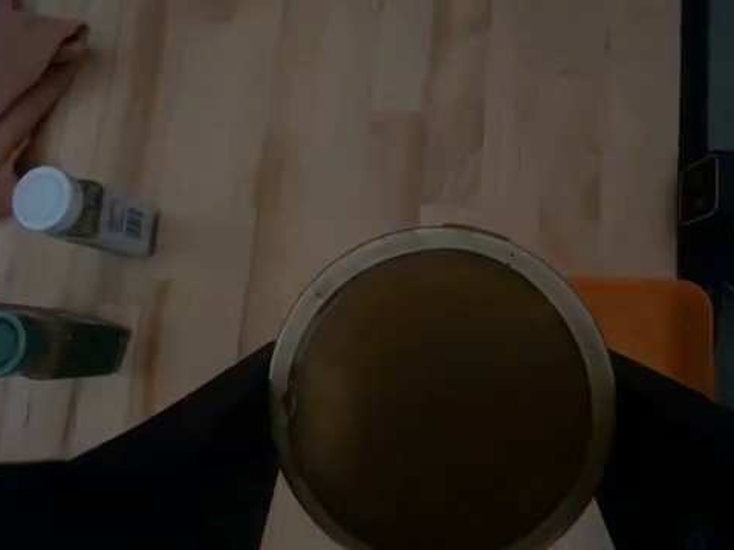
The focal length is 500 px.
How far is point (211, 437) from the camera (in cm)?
6.4
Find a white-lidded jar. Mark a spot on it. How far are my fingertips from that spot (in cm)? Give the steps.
Where the fingertips would meet: pixel (420, 366), depth ≈ 11.0 cm
White-lidded jar: pixel (63, 205), depth ≈ 32.6 cm
Forward = object depth − fingertip depth = 32.6 − 11.0 = 21.6 cm
Right of the fingertips ≈ -21.7 cm
Down from the fingertips ≈ -6.8 cm
Total distance = √(forward² + right² + down²) = √(21.6² + (-21.7)² + (-6.8)²) = 31.4 cm
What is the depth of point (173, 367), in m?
0.413
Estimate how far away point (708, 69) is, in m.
0.387
